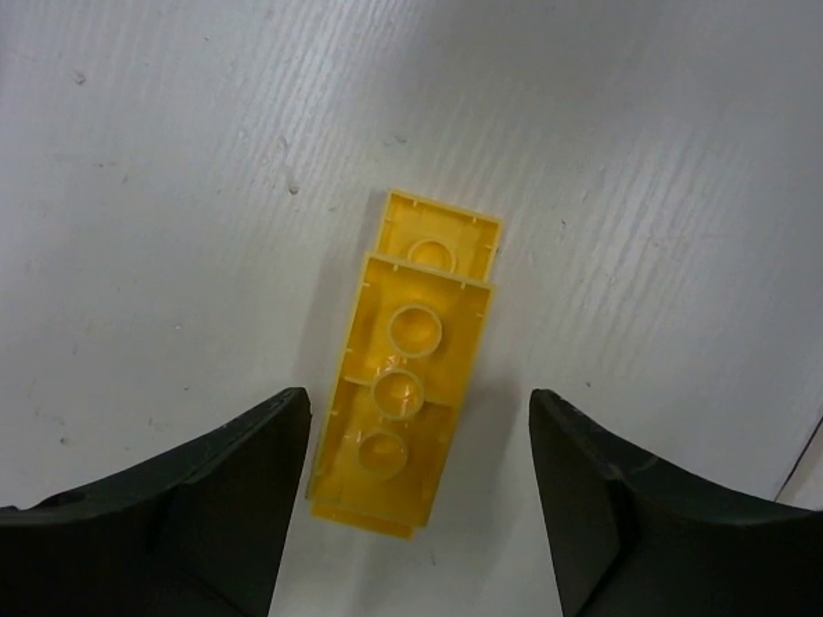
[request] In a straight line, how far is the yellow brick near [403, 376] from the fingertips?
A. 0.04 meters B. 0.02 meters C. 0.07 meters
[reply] B
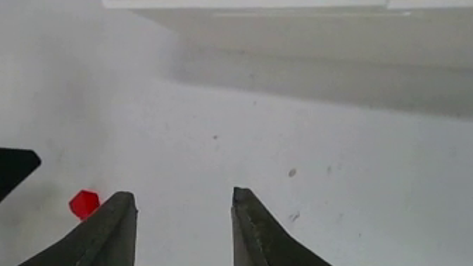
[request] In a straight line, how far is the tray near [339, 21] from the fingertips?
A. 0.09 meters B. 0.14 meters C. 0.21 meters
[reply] B
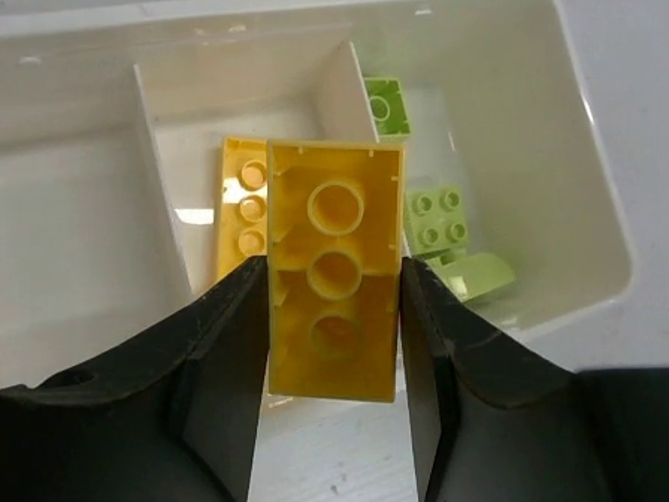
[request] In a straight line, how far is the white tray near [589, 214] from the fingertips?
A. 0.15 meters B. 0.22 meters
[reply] A
